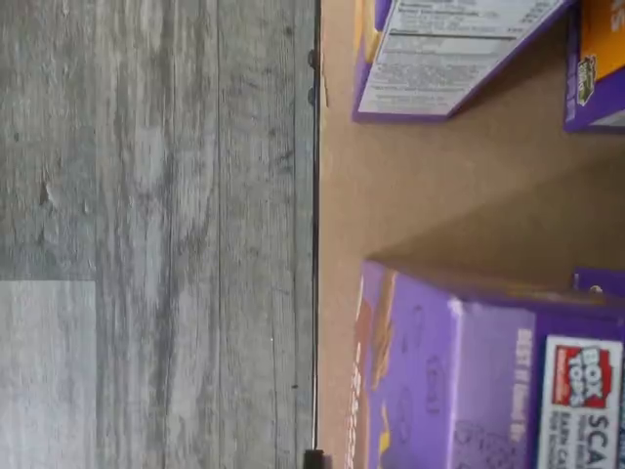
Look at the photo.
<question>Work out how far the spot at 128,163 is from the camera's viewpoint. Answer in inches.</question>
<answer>The spot at 128,163 sits about 14.2in away.</answer>
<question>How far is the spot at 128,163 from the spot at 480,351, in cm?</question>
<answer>approx 30.9cm</answer>
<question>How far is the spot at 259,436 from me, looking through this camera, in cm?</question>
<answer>About 36.6cm.</answer>
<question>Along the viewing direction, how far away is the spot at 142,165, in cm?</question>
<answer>I'd say 36.2cm.</answer>
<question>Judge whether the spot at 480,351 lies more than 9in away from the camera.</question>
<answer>no</answer>
